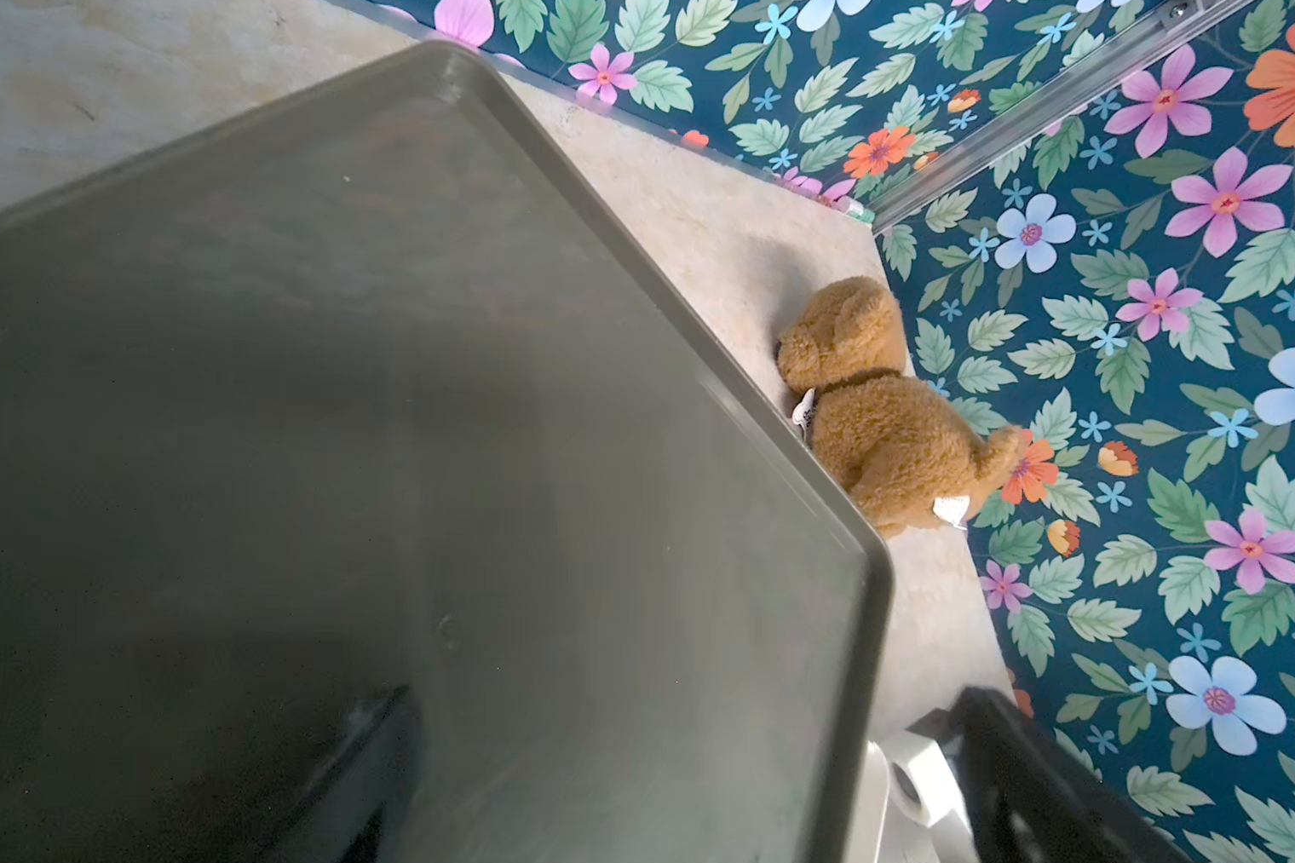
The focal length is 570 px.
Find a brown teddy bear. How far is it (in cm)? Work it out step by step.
Location: (889, 436)
Edge pixels: (797, 321), (979, 509)
Span in the image = √((979 − 797)² + (509 − 321)²) = 262 px
Physical span ≈ 21.5 cm
Depth = focal length × physical span ÷ span in the image = 570 × 21.5 ÷ 262 = 46.8 cm
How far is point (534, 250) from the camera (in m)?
0.15
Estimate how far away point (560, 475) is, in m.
0.14
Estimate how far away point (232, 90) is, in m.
0.31
